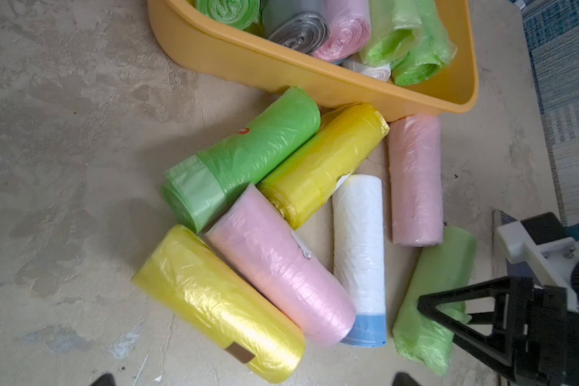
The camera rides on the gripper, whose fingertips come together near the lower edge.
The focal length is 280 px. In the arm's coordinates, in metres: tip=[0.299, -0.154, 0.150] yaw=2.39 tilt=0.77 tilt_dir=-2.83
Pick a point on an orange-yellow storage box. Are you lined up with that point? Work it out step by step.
Orange-yellow storage box: pixel (259, 64)
Going straight down, the gripper lands at: (180, 328)
Error right in the picture ~ 0.038 m
Error up in the picture ~ 0.181 m
Picture right, in the arm's axes = (cos(yaw), sin(yaw)) = (cos(2.39), sin(2.39)) = (-0.731, 0.683)
Picture up, in the arm's axes = (-sin(yaw), cos(yaw)) = (-0.683, -0.731)
Move = error right * picture right + error up * picture up = 0.038 * (-0.731, 0.683) + 0.181 * (-0.683, -0.731) = (-0.151, -0.106) m
Target = tip + move = (0.299, -0.154) + (-0.151, -0.106) = (0.148, -0.260) m
Distance to move = sqrt((-0.151)**2 + (-0.106)**2) = 0.184 m
Lined up (within 0.02 m)? 0.184 >= 0.02, so no
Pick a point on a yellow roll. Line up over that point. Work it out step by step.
Yellow roll: pixel (219, 302)
Going straight down, the gripper lands at: (180, 328)
Error right in the picture ~ 0.016 m
Error up in the picture ~ 0.019 m
Picture right, in the arm's axes = (cos(yaw), sin(yaw)) = (cos(2.39), sin(2.39)) = (-0.731, 0.683)
Picture up, in the arm's axes = (-sin(yaw), cos(yaw)) = (-0.683, -0.731)
Move = error right * picture right + error up * picture up = 0.016 * (-0.731, 0.683) + 0.019 * (-0.683, -0.731) = (-0.025, -0.003) m
Target = tip + move = (0.299, -0.154) + (-0.025, -0.003) = (0.274, -0.157) m
Distance to move = sqrt((-0.025)**2 + (-0.003)**2) = 0.025 m
Already lined up (within 0.02 m)? 0.025 >= 0.02, so no
